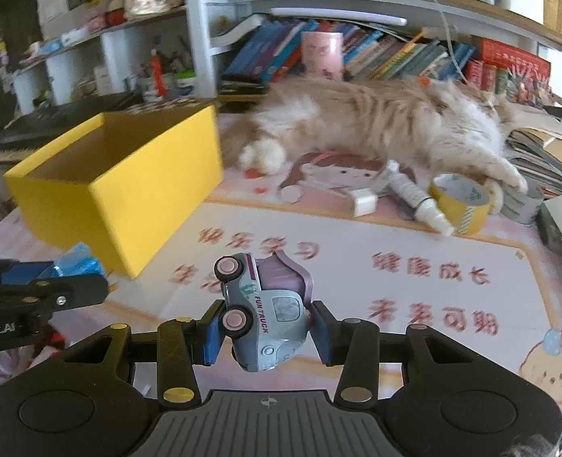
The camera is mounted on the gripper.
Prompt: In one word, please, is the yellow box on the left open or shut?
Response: Open

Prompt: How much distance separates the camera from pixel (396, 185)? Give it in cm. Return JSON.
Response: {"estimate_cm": 36.4}

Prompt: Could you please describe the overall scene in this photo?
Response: A black gripper holds a small grey toy vehicle above a table with a light covering printed with red characters. A yellow box stands on the left, and a long-haired, light-coloured furry animal lies towards the back near rolls of tape and a white tube. Behind it, a shelf holds a row of books and other items.

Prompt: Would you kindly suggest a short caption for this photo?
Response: Robot gripper at a cluttered desk

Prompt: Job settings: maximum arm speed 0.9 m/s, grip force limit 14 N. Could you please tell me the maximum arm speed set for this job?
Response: 0.9 m/s

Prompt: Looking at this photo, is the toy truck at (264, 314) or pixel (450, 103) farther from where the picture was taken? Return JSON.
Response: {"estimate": "pixel (450, 103)"}

